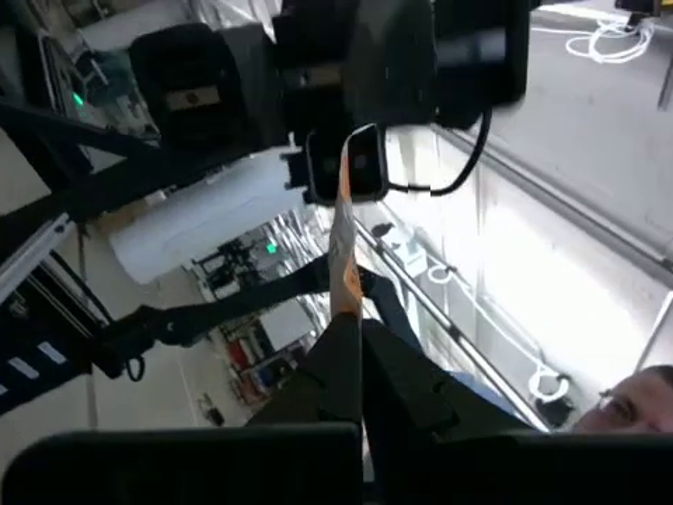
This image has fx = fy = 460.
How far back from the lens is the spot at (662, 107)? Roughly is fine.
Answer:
2.20m
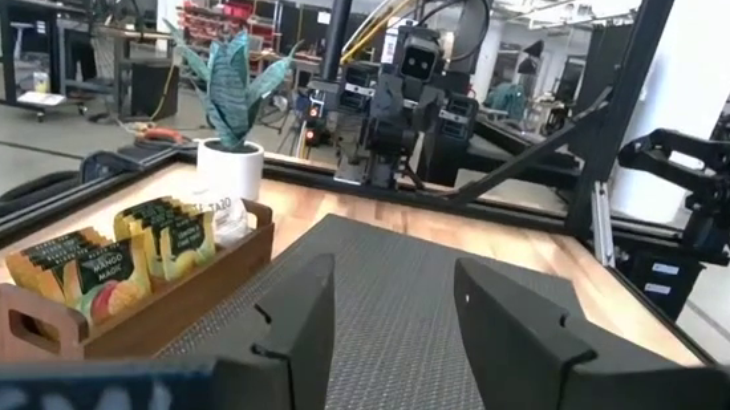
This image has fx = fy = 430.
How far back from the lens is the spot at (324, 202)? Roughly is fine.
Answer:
0.56m
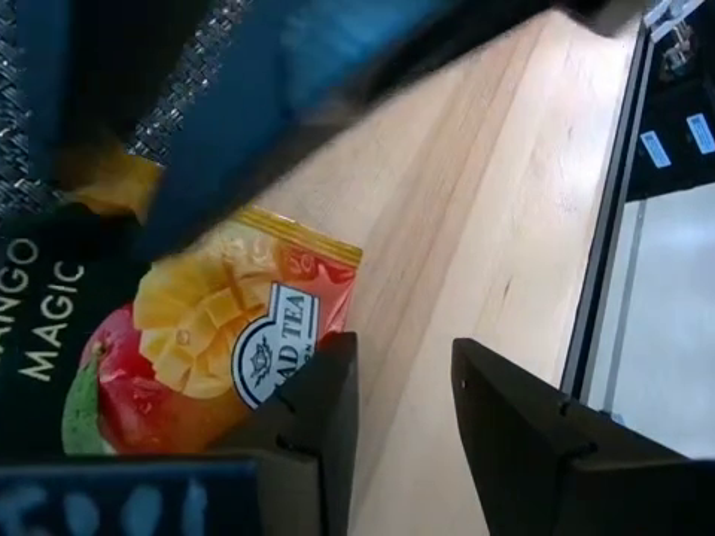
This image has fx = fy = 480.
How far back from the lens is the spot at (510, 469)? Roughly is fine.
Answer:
0.07m
